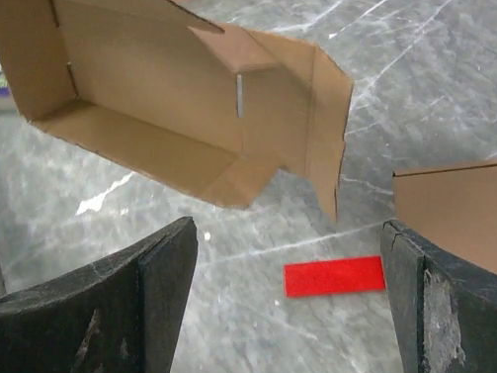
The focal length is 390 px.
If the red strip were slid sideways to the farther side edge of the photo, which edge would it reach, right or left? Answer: left
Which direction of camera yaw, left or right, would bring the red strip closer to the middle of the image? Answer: right
